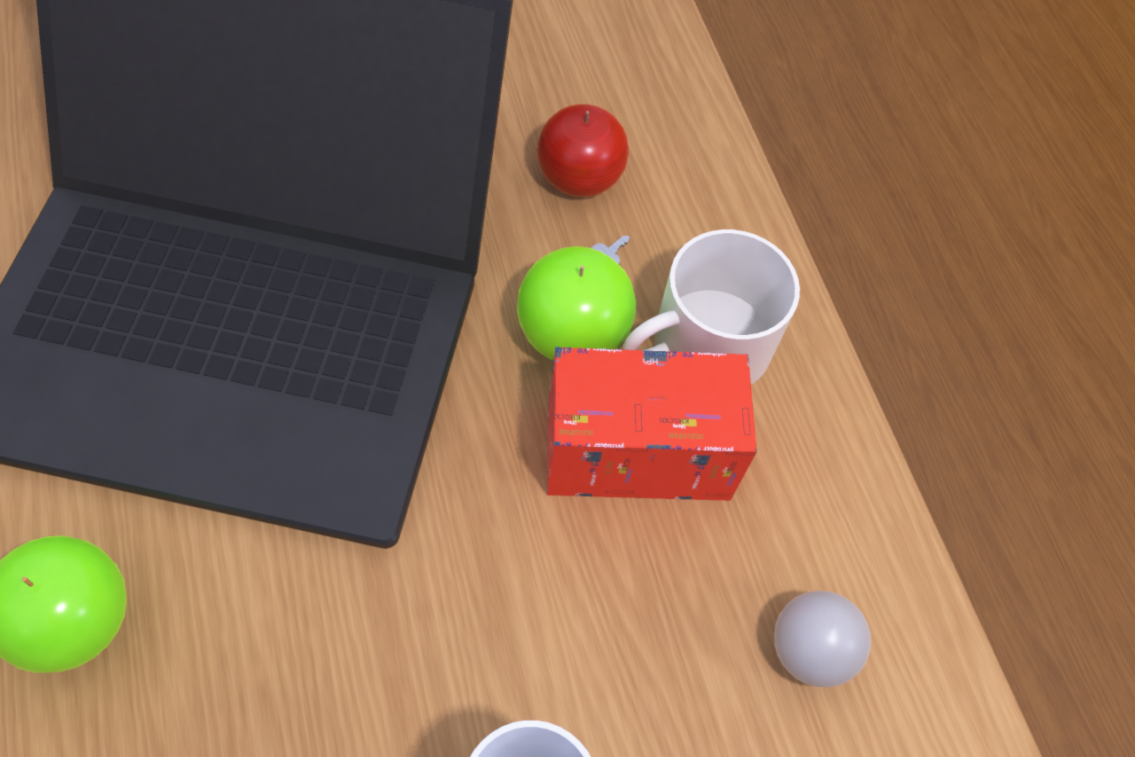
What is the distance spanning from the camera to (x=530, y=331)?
718mm

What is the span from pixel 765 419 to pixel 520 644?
231 millimetres

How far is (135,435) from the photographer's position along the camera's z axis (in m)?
0.696

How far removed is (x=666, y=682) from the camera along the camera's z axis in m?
0.656

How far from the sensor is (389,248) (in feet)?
2.534

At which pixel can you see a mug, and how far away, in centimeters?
[724,300], 78.8 centimeters

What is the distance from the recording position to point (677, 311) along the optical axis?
27.72 inches

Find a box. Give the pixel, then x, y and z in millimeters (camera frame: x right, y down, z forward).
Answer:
(649, 424), at (50, 28, 650)

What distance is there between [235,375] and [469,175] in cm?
20.8

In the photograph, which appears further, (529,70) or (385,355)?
(529,70)

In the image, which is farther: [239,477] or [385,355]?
[385,355]

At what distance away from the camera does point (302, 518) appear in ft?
2.224

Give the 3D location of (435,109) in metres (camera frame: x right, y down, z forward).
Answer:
(-0.088, -0.179, 0.716)

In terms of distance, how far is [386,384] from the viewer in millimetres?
726

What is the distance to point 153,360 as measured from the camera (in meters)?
0.722

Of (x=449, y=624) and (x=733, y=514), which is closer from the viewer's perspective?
(x=449, y=624)

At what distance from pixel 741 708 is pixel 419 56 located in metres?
0.460

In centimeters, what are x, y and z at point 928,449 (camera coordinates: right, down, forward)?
(59.6, 11.8, 177.3)

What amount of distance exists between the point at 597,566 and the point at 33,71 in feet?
1.951
